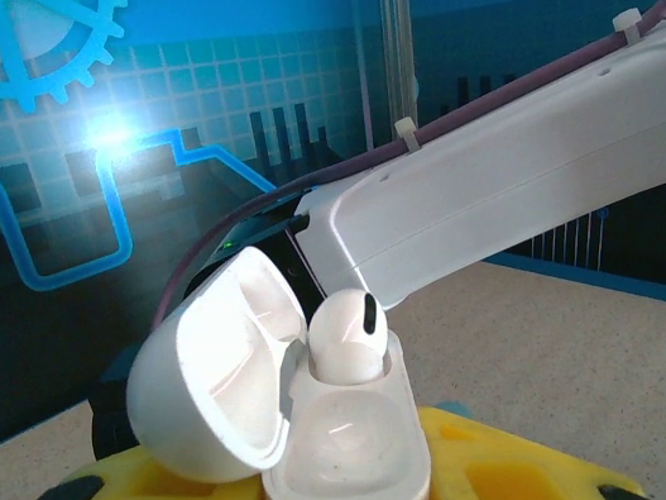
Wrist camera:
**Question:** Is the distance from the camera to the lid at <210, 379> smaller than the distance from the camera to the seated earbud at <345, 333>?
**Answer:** Yep

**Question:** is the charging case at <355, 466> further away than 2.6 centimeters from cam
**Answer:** Yep

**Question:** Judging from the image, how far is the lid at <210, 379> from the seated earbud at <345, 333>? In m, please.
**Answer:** 0.031 meters

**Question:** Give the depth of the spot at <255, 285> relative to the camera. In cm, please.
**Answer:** 8.9 centimeters

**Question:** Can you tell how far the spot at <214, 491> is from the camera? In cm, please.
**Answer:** 6.2 centimeters

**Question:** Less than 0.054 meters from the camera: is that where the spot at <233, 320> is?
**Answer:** Nope

